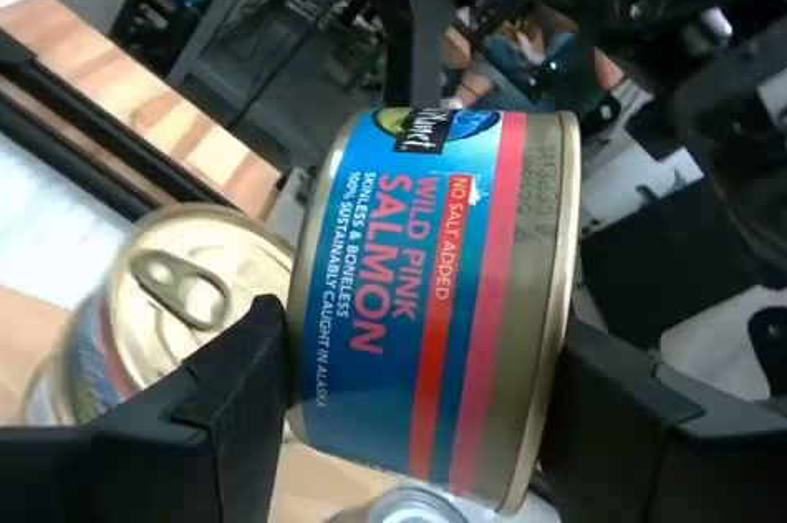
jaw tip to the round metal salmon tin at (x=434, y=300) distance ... 1 inch
